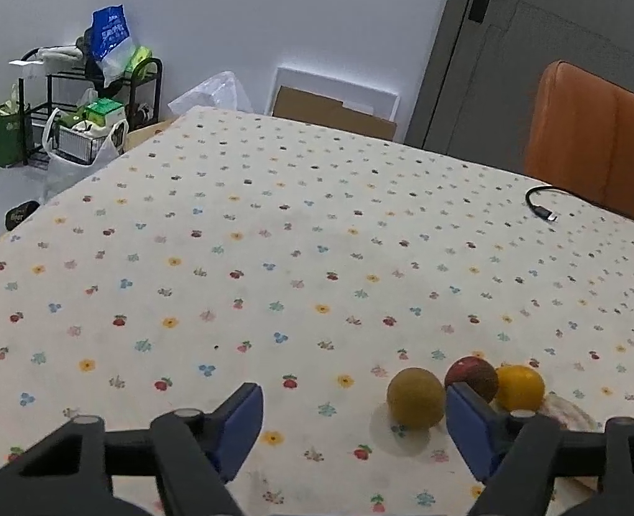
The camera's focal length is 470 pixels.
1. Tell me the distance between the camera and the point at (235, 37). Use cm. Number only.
159.2
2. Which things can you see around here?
Table with a patterned cloth, round fruit-like objects, cable, chair, black rack, bags, cardboard, door, gripper
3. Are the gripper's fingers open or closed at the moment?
Open
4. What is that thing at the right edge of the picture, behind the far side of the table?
It is a brownish-orange chair with a padded back.
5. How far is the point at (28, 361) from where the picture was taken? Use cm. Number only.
18.0
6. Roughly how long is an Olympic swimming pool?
50 metres
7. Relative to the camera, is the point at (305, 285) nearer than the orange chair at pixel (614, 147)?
Yes
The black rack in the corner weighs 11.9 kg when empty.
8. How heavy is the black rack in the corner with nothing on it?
The black rack weighs 11.9 kg when empty.
